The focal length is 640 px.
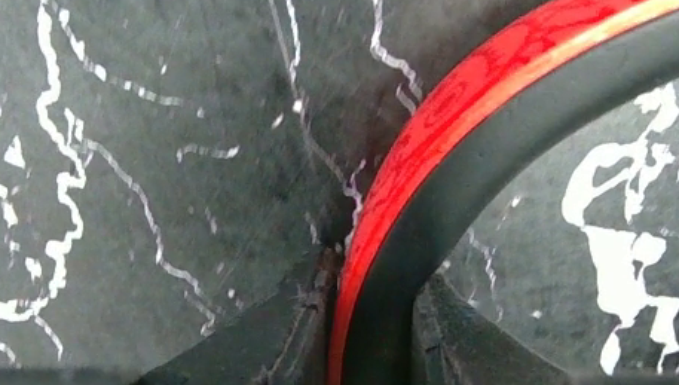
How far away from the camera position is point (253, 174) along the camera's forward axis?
141 millimetres

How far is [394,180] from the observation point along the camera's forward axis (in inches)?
4.18

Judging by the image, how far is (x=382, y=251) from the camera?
10.4cm

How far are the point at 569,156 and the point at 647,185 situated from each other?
2.0cm

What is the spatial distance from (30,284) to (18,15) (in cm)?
6.5

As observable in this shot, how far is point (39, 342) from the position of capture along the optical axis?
0.540ft

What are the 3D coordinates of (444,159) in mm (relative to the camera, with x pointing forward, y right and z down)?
(97, 16, -5)

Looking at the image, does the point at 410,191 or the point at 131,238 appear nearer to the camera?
the point at 410,191

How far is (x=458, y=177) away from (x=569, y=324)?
82mm

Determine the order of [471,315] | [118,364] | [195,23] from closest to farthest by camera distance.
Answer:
[471,315], [195,23], [118,364]

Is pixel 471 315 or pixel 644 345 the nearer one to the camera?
pixel 471 315

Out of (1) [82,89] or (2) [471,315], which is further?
(1) [82,89]

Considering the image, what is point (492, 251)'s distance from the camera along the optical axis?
150mm

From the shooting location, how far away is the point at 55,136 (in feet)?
0.450

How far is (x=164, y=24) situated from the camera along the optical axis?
0.412ft

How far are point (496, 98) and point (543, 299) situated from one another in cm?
7.9

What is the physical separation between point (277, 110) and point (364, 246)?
41mm

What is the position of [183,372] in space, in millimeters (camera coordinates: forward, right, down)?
(78, -18, 21)

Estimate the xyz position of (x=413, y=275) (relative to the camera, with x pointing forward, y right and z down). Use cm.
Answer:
(10.6, 1.2, 1.4)

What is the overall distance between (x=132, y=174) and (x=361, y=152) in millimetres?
50

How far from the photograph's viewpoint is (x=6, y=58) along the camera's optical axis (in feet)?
0.425

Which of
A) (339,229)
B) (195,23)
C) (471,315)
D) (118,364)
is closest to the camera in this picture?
(471,315)

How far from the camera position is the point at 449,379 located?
0.248 feet
